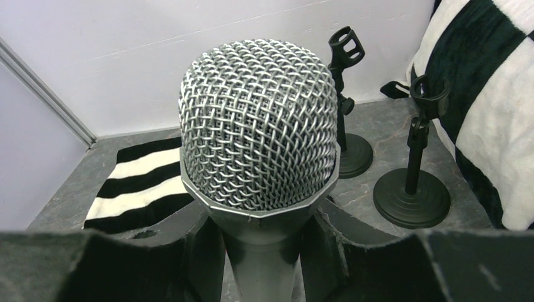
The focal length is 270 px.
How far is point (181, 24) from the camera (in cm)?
61.1
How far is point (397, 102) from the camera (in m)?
0.615
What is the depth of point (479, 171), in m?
0.349
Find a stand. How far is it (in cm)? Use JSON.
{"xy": [410, 193], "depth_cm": 42.6}
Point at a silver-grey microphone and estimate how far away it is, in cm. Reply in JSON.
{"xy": [260, 152], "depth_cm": 6.9}
